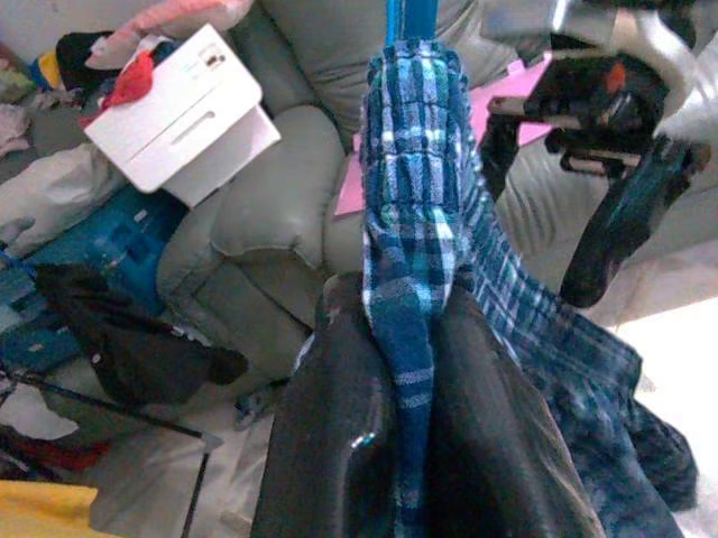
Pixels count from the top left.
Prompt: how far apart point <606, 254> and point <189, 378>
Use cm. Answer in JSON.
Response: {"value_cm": 81.0}

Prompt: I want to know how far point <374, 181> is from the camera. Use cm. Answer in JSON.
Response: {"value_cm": 7.9}

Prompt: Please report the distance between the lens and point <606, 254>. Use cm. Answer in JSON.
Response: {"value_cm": 19.3}

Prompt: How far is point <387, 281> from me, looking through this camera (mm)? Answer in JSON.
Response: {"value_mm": 70}

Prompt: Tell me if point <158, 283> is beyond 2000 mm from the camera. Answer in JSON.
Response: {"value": false}

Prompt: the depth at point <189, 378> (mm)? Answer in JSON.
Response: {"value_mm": 848}

